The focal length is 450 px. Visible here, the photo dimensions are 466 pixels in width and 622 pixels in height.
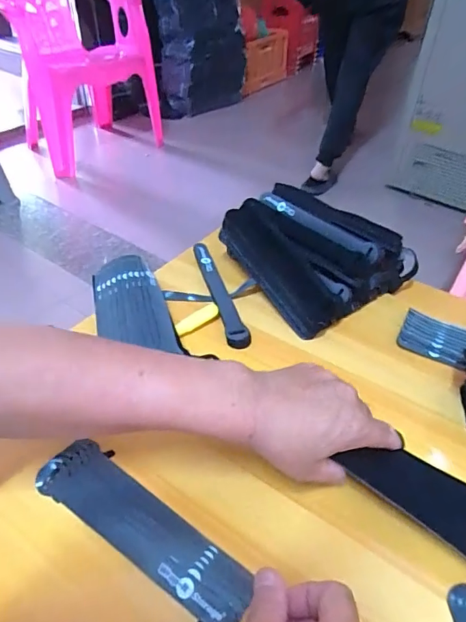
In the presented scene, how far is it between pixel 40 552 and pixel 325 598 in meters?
0.221

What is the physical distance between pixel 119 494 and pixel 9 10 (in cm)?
181.4

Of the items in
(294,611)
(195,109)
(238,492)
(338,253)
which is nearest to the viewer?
(294,611)

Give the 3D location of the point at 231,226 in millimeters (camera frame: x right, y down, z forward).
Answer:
(-1, -112, 601)

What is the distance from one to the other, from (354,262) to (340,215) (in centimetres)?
8.0

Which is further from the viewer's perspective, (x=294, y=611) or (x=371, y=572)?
(x=371, y=572)

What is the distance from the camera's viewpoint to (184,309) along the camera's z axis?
0.569 m

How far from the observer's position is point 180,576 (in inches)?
13.27

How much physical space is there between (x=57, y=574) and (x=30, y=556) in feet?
0.088

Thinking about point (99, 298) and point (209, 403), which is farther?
point (99, 298)

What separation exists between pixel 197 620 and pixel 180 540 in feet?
0.184

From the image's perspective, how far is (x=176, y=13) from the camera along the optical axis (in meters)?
2.312

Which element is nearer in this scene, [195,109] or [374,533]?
[374,533]

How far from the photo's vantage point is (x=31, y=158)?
2.114 m

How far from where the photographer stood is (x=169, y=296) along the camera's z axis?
0.587 meters

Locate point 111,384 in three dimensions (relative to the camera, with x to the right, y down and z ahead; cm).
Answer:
(-7.9, 4.8, 29.5)

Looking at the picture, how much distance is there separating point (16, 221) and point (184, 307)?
147.9 cm

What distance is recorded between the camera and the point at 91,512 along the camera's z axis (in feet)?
1.232

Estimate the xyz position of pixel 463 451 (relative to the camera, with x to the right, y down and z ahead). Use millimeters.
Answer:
(219, 133, 431)

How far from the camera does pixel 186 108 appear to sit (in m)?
2.536

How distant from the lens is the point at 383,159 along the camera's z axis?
187.6 centimetres

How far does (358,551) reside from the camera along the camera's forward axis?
36.6 centimetres

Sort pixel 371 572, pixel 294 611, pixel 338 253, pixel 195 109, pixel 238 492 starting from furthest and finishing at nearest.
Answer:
pixel 195 109 > pixel 338 253 > pixel 238 492 > pixel 371 572 > pixel 294 611
